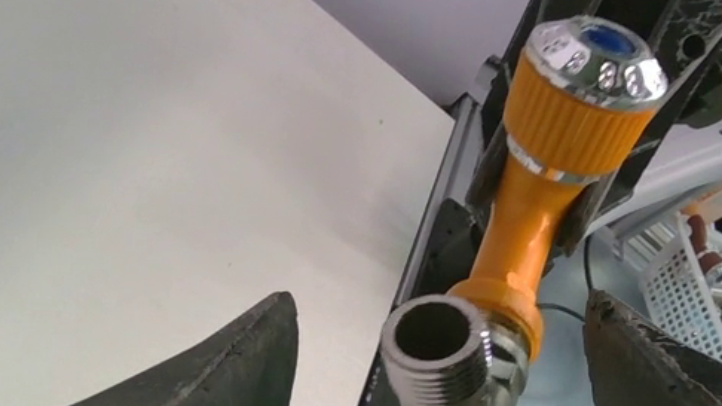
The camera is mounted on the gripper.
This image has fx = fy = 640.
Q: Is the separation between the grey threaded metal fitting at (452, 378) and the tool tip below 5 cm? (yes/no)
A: yes
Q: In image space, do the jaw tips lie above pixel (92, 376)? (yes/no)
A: yes
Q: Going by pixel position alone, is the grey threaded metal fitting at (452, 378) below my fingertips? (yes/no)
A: yes
